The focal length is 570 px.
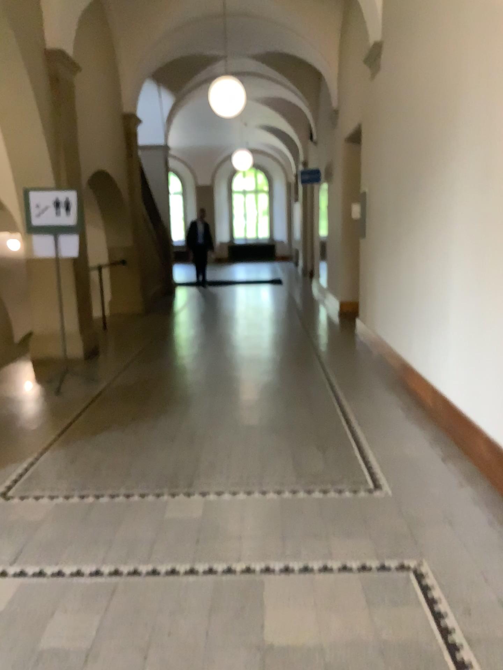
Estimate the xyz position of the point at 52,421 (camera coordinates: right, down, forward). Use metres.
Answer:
(-1.55, 0.74, 4.47)

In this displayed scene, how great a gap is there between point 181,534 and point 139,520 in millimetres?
268

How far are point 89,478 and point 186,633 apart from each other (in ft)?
5.08

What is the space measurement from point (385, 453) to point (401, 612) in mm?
1651

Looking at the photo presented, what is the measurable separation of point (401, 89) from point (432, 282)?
6.26 ft

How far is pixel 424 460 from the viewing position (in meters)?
3.64

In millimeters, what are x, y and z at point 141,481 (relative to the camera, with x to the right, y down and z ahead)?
(-645, 913, 3373)

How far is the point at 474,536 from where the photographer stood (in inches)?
108

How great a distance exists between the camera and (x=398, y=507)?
3027 mm

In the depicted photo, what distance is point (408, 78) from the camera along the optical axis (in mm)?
4715

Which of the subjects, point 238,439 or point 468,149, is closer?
point 468,149

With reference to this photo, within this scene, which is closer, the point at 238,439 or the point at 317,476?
the point at 317,476

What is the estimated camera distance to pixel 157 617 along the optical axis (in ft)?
7.10

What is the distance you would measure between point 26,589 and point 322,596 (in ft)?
3.99

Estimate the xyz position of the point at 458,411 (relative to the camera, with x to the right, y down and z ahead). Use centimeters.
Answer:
(135, 54, 370)

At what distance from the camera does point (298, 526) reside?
9.30ft

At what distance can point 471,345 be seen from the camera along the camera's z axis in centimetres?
352

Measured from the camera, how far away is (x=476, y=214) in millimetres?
3359

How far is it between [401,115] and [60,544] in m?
4.28

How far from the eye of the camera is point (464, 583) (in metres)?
2.36
